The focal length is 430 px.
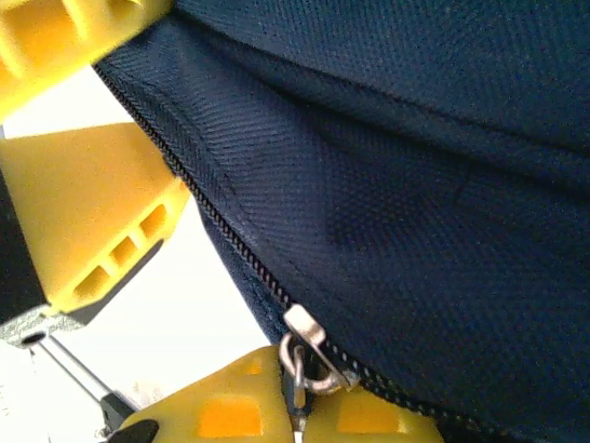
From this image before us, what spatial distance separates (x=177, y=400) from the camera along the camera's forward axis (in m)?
0.07

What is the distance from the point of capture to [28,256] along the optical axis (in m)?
0.11

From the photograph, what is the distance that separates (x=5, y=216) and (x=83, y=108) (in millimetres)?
205

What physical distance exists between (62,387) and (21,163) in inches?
18.11

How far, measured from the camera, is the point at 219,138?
0.302 feet

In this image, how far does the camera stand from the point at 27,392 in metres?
0.55

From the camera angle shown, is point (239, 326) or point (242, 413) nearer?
point (242, 413)

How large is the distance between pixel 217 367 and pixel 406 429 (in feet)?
0.70

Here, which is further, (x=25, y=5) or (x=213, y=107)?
(x=213, y=107)

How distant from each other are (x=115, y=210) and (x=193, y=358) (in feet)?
0.60

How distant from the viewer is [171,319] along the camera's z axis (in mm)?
281

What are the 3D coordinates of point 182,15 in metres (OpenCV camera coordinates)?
(-0.023, -0.043, 0.087)

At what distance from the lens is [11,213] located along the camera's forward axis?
0.377ft

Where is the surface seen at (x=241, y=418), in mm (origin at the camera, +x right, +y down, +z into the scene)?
(-9, 32, 69)

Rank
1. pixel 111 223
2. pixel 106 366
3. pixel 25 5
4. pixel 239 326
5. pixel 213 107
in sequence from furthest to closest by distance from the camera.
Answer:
1. pixel 106 366
2. pixel 239 326
3. pixel 111 223
4. pixel 213 107
5. pixel 25 5

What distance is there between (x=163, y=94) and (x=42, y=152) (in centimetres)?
5.5

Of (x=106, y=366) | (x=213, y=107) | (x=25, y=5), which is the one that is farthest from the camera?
(x=106, y=366)

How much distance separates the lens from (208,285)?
0.796 feet

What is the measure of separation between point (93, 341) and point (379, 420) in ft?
1.25

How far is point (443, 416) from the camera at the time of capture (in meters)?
0.06

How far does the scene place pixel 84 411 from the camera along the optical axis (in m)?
0.45

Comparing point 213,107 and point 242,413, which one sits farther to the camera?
point 213,107

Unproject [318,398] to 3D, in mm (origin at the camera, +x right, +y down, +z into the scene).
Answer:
(4, 30, 71)
